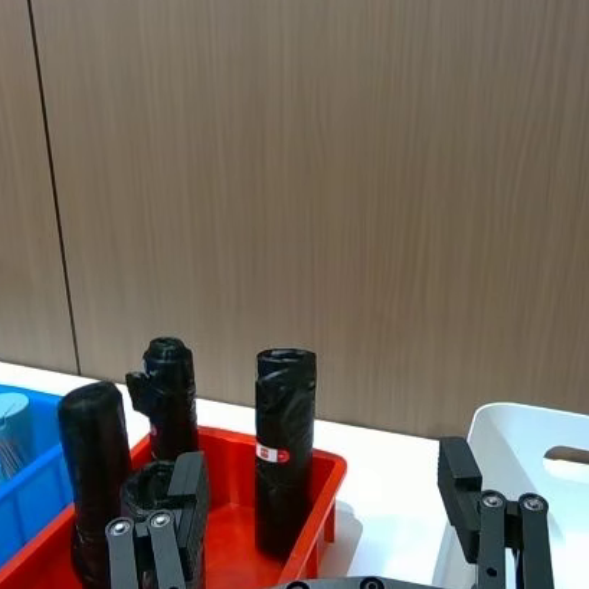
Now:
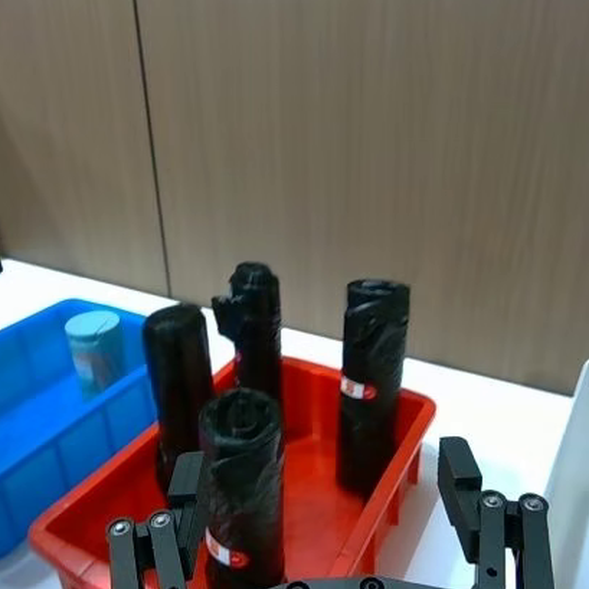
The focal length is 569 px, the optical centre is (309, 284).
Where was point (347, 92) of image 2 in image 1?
[250, 176]
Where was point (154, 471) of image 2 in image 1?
[70, 556]
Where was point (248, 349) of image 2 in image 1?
[164, 422]
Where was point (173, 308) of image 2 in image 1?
[89, 387]
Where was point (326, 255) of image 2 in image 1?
[236, 326]
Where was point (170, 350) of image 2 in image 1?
[87, 429]
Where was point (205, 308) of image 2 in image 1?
[119, 385]
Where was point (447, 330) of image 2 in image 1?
[353, 391]
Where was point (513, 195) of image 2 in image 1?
[403, 264]
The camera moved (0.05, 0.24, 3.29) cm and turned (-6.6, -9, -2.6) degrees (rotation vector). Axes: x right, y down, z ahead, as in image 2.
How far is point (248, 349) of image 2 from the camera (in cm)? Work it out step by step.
Match in image 1: (164, 422)
Lens distortion: small
With the camera's turn undone = (164, 422) rotated by (6.6, 9, 2.6) degrees = (254, 347)
Parallax in x = 254 - 248 = 6 px, too small to triangulate
Depth ≈ 44.3 cm
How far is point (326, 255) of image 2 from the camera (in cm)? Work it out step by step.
Match in image 1: (236, 326)
Lens distortion: small
With the camera's turn undone = (236, 326) rotated by (6.6, 9, 2.6) degrees = (326, 259)
Parallax in y = 259 - 255 = 4 px, too small to triangulate
Depth ≈ 62.6 cm
